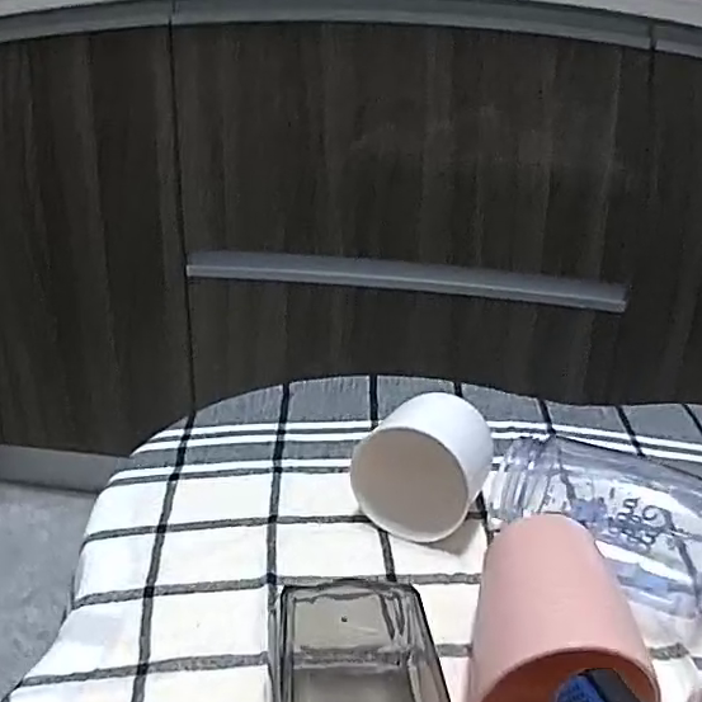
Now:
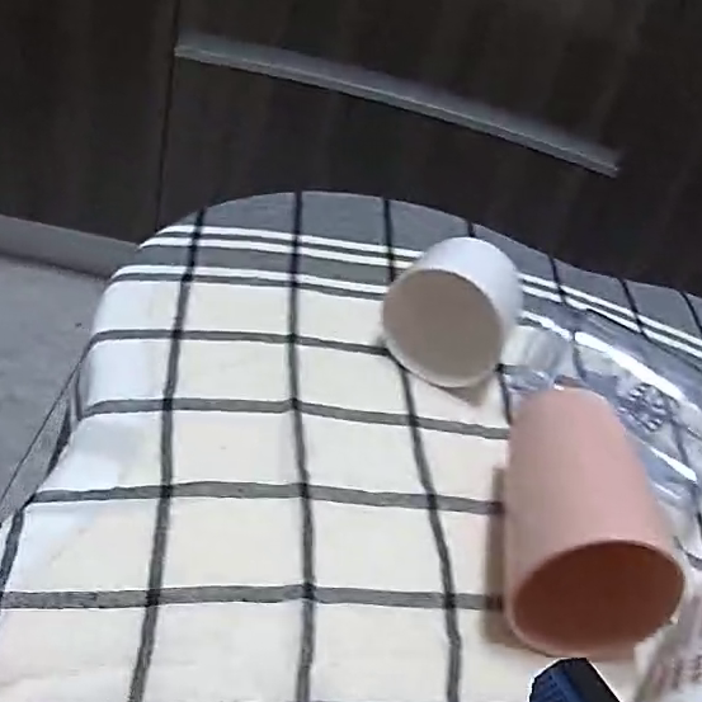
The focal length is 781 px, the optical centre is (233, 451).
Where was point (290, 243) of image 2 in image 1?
[275, 432]
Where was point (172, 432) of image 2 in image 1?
[151, 616]
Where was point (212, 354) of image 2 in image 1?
[194, 543]
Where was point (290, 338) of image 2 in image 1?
[270, 519]
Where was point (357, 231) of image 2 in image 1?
[343, 411]
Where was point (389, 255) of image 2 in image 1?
[373, 429]
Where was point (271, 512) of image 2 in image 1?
[244, 679]
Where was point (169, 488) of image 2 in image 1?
[145, 665]
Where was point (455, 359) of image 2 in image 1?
[427, 513]
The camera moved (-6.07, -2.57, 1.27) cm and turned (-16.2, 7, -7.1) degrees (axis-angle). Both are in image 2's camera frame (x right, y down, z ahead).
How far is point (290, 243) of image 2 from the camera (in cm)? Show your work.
Match in image 1: (275, 432)
Lens distortion: small
Without the rotation = (275, 432) rotated by (16.2, -7, 7.1) degrees = (195, 203)
Disparity in x = 195 - 290 = -95 px
Pixels from centre = 195 - 233 = -38 px
Depth = (focal length * move right - pixels from centre * move ahead) / disparity = (781 * (-6.07) - (-38) * 1.27) / (-95) = (-4740.67 - (-48.26)) / (-95) = -4692.41 / (-95) = 49.4 cm
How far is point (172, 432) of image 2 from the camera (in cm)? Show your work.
Match in image 1: (151, 616)
Lens distortion: small
Without the rotation = (151, 616) rotated by (16.2, -7, 7.1) degrees = (48, 377)
Disparity in x = 48 - 172 = -124 px
Pixels from centre = 48 - 233 = -185 px
Depth = (focal length * move right - pixels from centre * move ahead) / disparity = (781 * (-6.07) - (-185) * 1.27) / (-124) = (-4740.67 - (-234.95)) / (-124) = -4505.72 / (-124) = 36.3 cm
